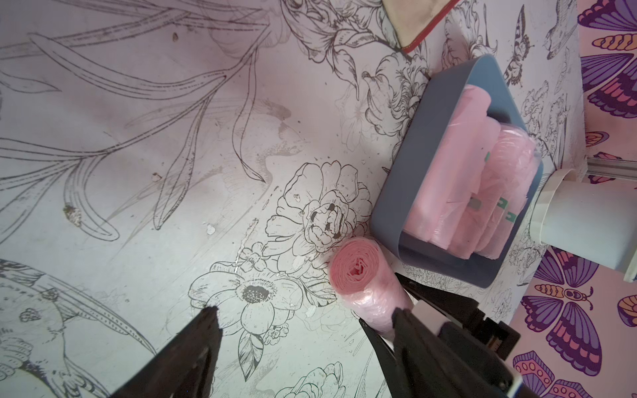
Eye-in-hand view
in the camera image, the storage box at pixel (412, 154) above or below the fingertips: above
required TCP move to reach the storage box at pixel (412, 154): 9.6 centimeters right, 2.7 centimeters up, 13.8 centimeters forward
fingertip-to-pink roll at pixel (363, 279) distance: 9.7 centimeters
